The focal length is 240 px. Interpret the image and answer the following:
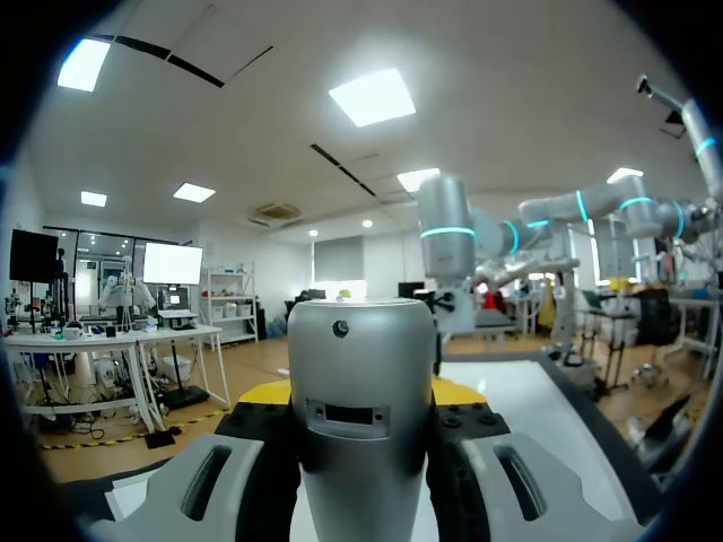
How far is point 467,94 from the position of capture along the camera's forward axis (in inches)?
58.85

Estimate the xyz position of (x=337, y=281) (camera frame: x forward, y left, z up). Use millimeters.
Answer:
(5684, 709, -60)

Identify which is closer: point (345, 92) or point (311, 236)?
point (345, 92)

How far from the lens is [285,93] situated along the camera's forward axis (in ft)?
4.840

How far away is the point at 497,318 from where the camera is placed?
68.67 inches

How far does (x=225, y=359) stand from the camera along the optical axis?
310.9 cm

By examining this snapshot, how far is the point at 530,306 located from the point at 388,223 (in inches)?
139.27

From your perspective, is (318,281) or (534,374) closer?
(534,374)

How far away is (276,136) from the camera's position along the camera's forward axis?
206.1 centimetres

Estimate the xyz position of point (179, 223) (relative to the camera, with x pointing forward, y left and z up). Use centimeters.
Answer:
(386.8, 403.1, 120.9)

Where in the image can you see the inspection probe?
(363, 385)

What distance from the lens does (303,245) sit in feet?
20.194

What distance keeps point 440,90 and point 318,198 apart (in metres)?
2.746

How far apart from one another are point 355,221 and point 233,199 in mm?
2493

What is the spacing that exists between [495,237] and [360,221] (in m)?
4.626

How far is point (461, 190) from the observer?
387mm

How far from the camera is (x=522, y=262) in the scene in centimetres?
141.3

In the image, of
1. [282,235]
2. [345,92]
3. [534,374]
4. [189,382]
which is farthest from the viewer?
[282,235]
